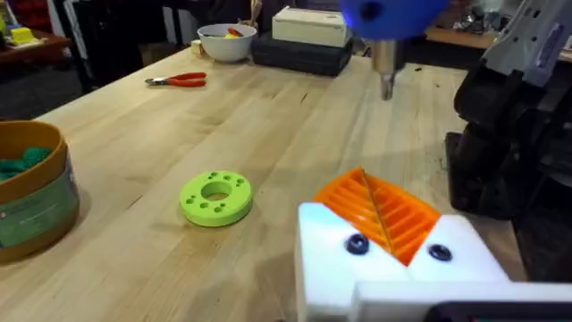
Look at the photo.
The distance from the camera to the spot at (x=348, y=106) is 26 in.
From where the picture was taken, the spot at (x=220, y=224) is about 15 in away.
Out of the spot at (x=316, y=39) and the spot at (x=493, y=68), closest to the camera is the spot at (x=493, y=68).
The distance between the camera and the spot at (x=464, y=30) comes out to 62 in.
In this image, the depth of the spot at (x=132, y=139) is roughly 21 in.
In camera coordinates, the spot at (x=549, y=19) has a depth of 13 in.
